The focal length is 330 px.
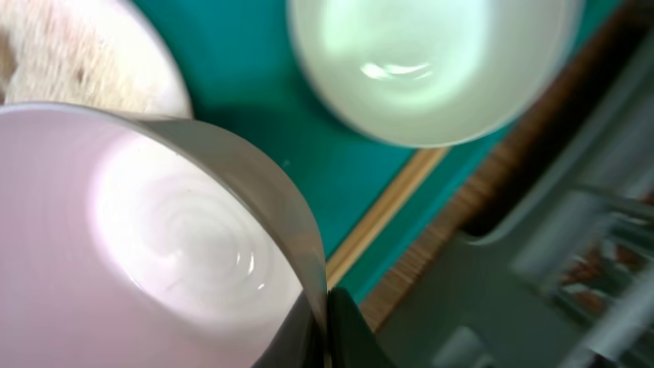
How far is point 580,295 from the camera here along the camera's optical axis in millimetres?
127

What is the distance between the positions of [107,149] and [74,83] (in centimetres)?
9.4

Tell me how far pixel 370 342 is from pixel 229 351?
0.095 meters

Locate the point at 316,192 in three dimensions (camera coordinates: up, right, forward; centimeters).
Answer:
(-0.6, -0.5, 20.0)

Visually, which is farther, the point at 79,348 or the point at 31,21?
the point at 31,21

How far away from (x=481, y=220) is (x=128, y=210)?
0.632ft

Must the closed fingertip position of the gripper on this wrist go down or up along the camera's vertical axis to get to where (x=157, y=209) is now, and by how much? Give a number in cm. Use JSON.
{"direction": "up", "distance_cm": 2.5}

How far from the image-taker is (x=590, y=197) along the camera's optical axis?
145 millimetres

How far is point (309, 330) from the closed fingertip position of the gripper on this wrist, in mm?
28

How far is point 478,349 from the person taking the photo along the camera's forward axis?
15.2cm

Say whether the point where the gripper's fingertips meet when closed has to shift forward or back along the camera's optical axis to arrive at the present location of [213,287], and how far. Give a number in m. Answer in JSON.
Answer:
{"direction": "forward", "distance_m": 0.044}

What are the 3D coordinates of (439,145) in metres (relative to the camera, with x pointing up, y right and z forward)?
(0.019, 0.060, 0.170)

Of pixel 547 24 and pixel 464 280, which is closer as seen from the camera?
pixel 547 24

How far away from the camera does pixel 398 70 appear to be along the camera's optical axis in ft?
0.586

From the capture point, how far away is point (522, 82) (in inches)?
5.83

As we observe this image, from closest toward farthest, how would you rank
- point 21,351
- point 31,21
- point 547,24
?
point 21,351 < point 547,24 < point 31,21

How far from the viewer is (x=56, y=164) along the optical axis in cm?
11.0

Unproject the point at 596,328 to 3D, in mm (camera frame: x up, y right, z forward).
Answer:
(-52, 96, 116)

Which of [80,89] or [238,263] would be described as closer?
[238,263]

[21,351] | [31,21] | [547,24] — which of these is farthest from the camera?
[31,21]

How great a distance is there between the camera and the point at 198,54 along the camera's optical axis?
0.592ft

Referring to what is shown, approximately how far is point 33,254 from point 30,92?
0.358ft

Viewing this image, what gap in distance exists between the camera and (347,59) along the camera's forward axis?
178mm

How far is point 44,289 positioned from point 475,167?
0.204 meters

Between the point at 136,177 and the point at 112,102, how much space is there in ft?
0.270

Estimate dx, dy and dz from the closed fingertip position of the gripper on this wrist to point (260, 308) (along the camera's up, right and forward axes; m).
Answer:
(-0.016, -0.026, 0.040)

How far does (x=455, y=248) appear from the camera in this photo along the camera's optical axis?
0.204 meters
